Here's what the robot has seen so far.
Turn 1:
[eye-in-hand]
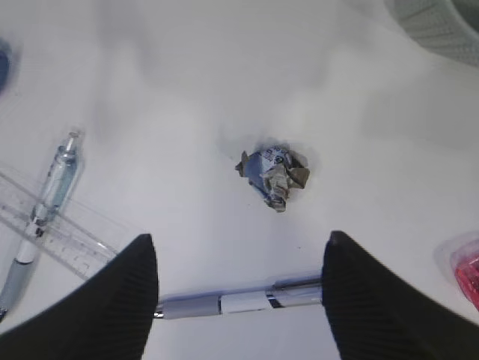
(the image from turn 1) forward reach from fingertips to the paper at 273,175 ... 8.9 cm
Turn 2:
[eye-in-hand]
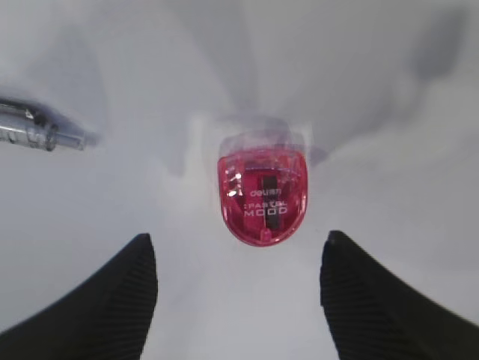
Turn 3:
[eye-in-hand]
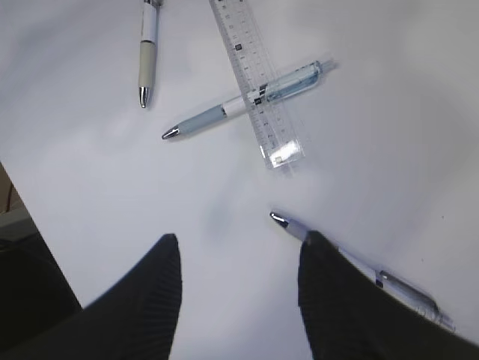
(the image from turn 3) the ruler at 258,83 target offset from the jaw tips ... right by 2.1 cm / up by 1.1 cm / forward by 19.6 cm
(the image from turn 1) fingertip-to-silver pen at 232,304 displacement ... left by 0.2 cm / down by 10.7 cm / forward by 8.1 cm
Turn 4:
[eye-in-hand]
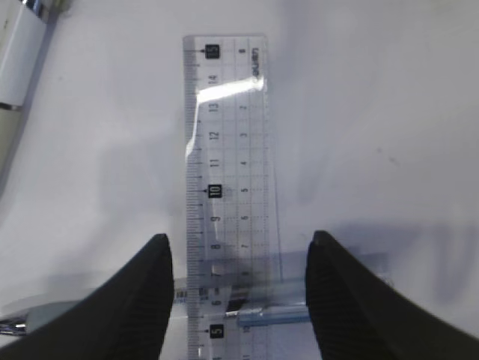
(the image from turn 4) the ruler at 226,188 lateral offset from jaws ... left by 0.4 cm
